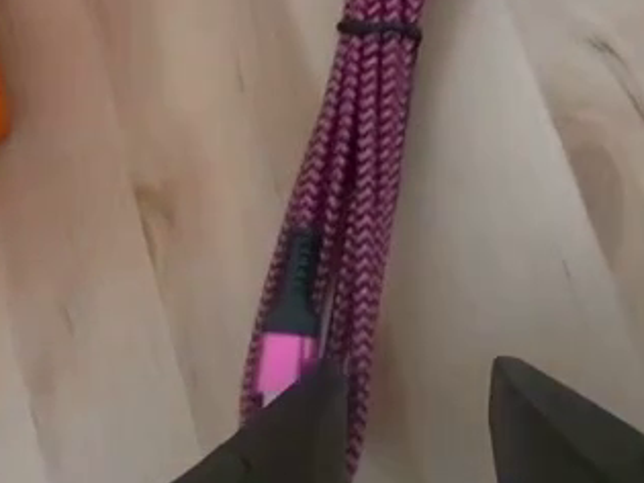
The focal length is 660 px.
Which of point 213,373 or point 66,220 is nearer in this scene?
point 213,373

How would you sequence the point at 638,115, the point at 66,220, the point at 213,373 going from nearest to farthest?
the point at 638,115
the point at 213,373
the point at 66,220

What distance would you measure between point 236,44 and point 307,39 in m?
0.017

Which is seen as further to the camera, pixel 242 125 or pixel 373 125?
pixel 242 125

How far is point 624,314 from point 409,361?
3.9 centimetres

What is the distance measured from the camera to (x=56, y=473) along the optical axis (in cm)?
15.9

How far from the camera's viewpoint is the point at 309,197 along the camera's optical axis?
0.116m

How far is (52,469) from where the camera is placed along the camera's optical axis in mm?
160

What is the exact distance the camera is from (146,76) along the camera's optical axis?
158 millimetres

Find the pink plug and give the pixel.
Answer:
(289, 355)

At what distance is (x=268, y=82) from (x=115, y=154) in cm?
4.3

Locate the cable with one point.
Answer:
[350,144]

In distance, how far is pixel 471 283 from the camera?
0.121 meters

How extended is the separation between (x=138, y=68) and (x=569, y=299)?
0.110m

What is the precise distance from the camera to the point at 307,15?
14.1cm

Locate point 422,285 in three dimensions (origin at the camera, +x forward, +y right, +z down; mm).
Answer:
(125, 19, 8)

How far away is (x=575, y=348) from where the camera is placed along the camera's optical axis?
112 millimetres

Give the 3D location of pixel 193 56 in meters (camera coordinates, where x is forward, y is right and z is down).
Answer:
(0.153, -0.029, -0.041)

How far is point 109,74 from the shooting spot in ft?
0.534
